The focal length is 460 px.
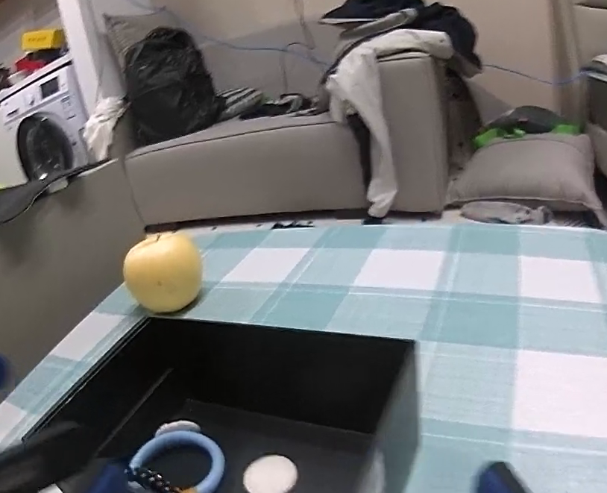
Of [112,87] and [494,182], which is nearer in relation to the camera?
[494,182]

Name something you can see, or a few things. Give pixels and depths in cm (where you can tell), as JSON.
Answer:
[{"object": "light-blue bracelet", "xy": [182, 462]}, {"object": "black box", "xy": [368, 416]}, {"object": "round silver disc", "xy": [269, 476], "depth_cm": 22.6}, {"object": "teal-and-white checked tablecloth", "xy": [551, 356], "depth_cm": 27.6}, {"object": "yellow apple", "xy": [163, 272], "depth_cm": 39.6}]

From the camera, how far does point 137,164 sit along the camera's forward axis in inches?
63.24

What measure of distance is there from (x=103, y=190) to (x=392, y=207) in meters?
0.975

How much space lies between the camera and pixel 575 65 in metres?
1.428

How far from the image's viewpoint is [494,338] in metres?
0.306

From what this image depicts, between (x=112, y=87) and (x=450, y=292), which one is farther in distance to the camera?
(x=112, y=87)

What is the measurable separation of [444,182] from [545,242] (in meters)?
0.986

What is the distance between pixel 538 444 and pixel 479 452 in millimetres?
35

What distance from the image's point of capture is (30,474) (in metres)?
0.105

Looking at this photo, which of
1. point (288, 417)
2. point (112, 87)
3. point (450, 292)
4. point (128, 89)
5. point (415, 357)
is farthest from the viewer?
point (112, 87)

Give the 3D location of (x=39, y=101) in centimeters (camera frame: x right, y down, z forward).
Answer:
(-125.4, -76.1, 189.9)

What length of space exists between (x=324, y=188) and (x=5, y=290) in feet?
3.595

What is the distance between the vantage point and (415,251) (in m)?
0.450

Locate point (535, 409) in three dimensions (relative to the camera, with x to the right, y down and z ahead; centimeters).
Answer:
(14.0, 9.2, 23.7)

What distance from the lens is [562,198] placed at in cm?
119.6

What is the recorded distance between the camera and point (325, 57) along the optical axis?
68.61 inches

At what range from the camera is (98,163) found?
554 millimetres
